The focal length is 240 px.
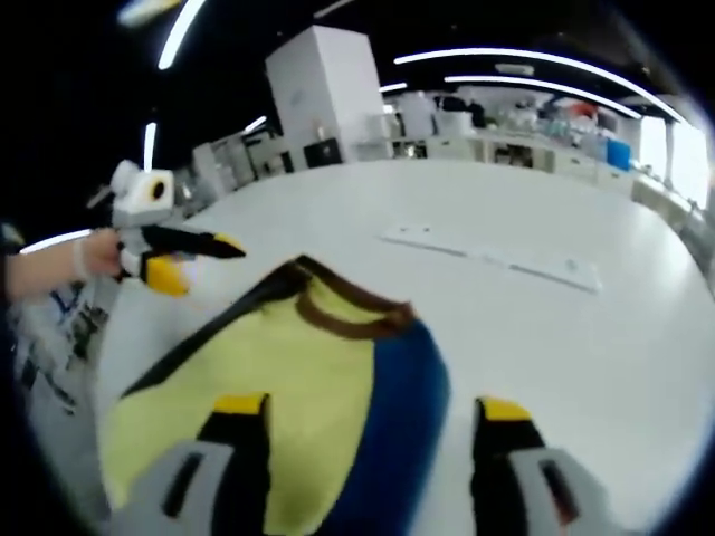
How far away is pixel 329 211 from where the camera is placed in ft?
1.550

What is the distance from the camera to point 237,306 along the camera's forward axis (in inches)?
9.02

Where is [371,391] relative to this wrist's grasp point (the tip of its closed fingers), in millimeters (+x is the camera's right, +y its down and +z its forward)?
(-8, 16, 25)

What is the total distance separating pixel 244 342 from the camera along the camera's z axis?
19.4 centimetres

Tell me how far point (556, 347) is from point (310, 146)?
2612 millimetres

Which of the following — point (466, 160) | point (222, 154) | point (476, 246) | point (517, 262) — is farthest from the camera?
point (222, 154)

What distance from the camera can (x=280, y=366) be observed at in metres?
0.178

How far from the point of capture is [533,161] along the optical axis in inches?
118.52

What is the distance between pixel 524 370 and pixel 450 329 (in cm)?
7.2

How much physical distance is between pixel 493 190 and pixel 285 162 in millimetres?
3127

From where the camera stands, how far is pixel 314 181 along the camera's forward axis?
794 millimetres

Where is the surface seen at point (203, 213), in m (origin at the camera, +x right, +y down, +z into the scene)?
(-0.959, -0.441, 1.090)

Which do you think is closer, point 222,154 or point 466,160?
point 466,160

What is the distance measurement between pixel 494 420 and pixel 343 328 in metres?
0.148

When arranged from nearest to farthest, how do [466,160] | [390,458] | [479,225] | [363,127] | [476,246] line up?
[390,458] < [476,246] < [479,225] < [466,160] < [363,127]

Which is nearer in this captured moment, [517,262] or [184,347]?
[184,347]

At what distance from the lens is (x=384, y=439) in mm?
119

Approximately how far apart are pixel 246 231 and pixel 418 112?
200.1cm

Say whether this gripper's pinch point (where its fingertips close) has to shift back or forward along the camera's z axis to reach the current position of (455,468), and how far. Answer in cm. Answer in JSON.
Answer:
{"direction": "back", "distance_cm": 2.5}

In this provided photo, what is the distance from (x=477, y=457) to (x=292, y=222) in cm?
50.2

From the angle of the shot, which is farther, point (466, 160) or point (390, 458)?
point (466, 160)

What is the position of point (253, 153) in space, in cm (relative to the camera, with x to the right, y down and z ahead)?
(-287.3, -341.3, 471.0)

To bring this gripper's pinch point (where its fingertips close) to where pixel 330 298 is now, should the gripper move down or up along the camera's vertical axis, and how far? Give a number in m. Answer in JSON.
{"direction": "up", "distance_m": 0.045}

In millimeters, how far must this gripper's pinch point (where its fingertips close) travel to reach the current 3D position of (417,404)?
28

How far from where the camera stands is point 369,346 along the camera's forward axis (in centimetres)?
18.3

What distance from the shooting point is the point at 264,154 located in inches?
181.38

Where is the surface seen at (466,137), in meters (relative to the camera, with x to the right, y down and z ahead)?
(0.858, -1.303, 1.592)
